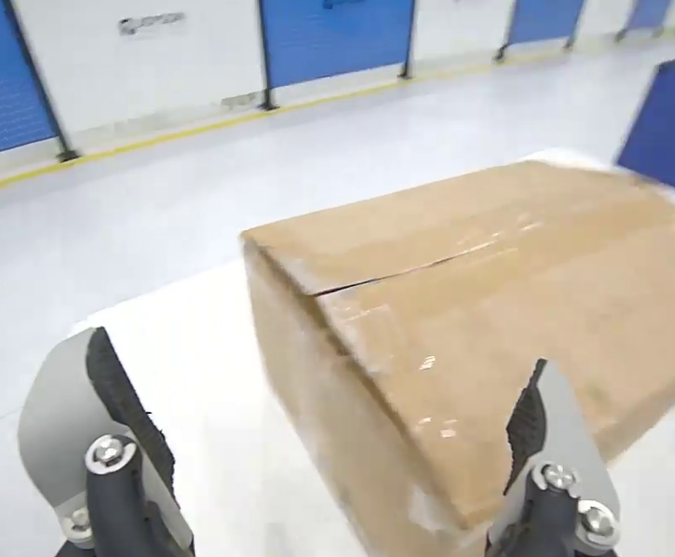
Estimate the distance between the camera and the surface at [386, 83]. 368 centimetres
Tell me: the surface at [247, 143] or the surface at [498, 85], which is nearer the camera? The surface at [247, 143]
which one is more distant the surface at [183, 392] or the surface at [179, 237] The surface at [179, 237]
Estimate the distance between the camera and the surface at [157, 210]. 198 centimetres
depth from camera for the surface at [326, 77] 334 centimetres
